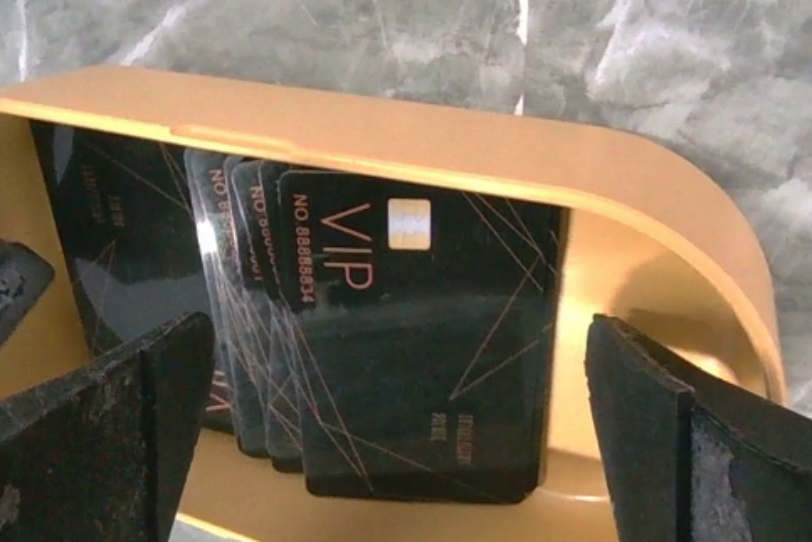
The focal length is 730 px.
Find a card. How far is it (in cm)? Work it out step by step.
Location: (416, 276)
Edges: (296, 330), (549, 350)
Size in pixels = √((549 − 296)² + (350 − 330)²) = 254 px
Actual size ≈ 5.6 cm
Depth = focal length × actual size ÷ size in pixels = 730 × 5.6 ÷ 254 = 16.1 cm
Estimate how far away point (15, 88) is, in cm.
14.7
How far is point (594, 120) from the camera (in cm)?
14.4
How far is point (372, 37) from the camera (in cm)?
15.5
